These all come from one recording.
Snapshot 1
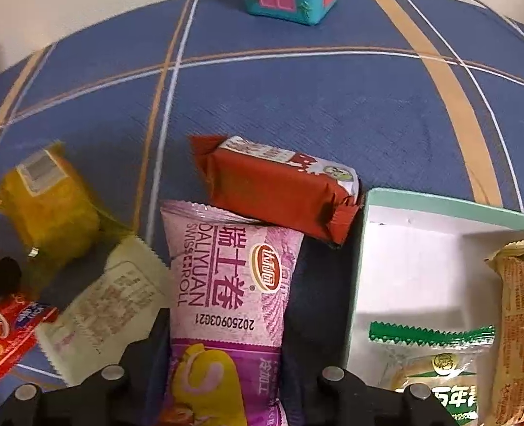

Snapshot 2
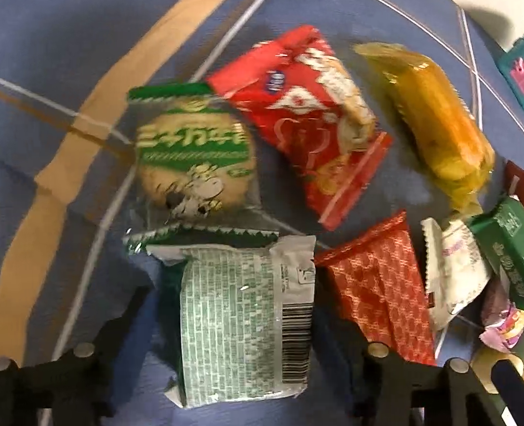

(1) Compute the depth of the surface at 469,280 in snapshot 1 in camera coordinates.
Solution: roughly 0.126 m
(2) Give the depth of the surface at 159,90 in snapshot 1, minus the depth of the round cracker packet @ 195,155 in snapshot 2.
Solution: 0.086 m
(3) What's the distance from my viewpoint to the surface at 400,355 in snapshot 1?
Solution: roughly 0.111 m
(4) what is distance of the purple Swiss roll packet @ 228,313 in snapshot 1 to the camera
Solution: roughly 0.095 m
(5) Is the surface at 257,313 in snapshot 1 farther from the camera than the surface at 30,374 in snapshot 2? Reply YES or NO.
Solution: YES
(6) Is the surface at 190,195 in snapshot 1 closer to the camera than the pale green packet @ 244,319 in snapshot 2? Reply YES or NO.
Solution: NO
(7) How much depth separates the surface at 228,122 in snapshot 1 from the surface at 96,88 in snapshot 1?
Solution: roughly 0.035 m
